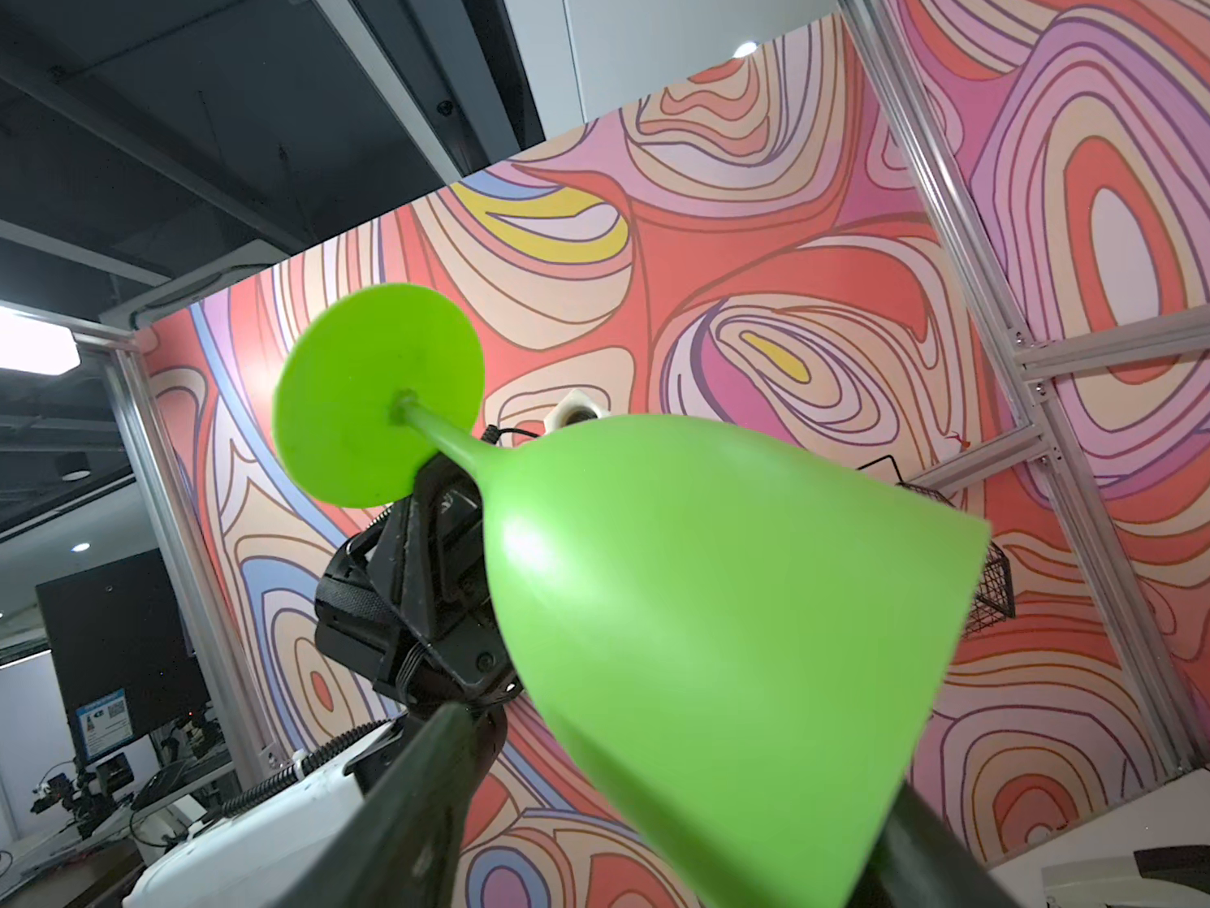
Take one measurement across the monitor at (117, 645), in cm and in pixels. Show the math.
True size ≈ 22.4 cm
Edges: (94, 568), (145, 734)
Apparent size = √((145 - 94)² + (734 - 568)²) = 174 px
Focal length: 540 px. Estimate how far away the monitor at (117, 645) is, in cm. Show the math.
Depth = focal length × true size / apparent size = 540 × 22.4 / 174 = 69.5 cm
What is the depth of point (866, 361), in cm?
68.6
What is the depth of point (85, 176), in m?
2.439
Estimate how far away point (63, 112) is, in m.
2.148
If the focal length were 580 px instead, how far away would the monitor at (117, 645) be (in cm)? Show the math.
Depth = focal length × true size / apparent size = 580 × 22.4 / 174 = 74.7 cm
